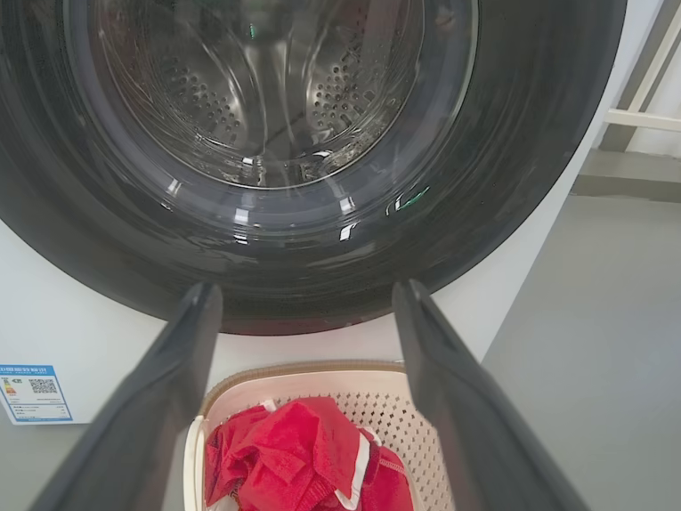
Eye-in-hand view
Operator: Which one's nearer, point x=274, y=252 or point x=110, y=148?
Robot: point x=110, y=148
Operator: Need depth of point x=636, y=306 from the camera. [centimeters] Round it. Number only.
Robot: 106
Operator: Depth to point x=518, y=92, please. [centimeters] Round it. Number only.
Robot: 37
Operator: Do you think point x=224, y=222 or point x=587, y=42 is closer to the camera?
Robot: point x=587, y=42
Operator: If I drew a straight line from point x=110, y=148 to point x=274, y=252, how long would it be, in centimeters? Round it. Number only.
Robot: 17
